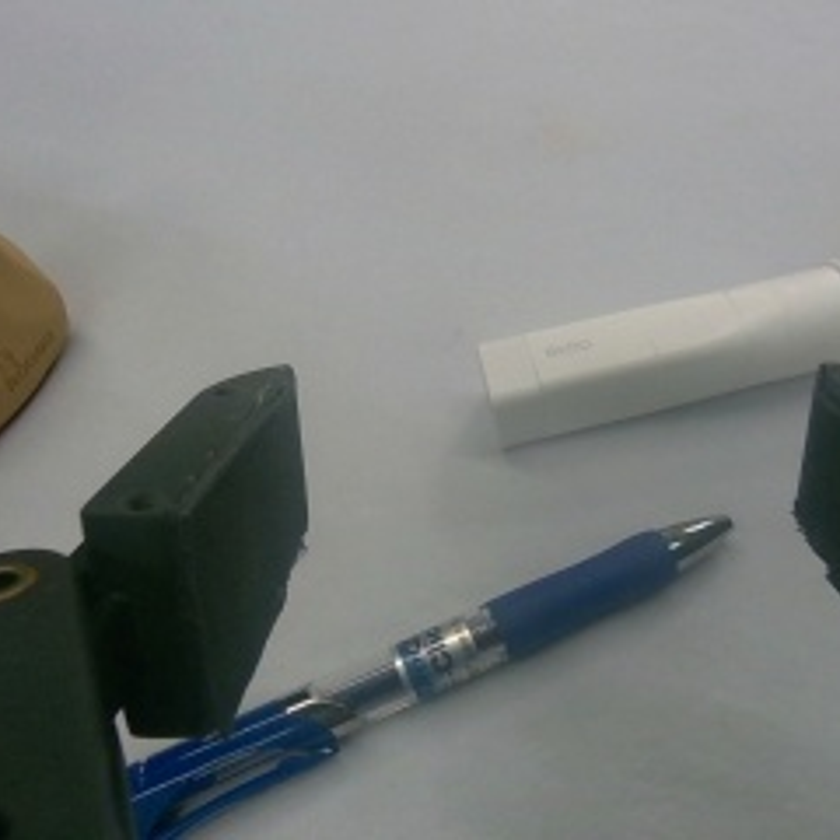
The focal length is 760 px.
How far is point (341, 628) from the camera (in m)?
0.158
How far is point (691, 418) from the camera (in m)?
0.183
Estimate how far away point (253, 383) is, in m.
0.095
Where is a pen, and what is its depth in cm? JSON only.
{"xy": [197, 778], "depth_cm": 13.7}
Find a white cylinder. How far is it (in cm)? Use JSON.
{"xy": [607, 369], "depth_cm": 17.0}
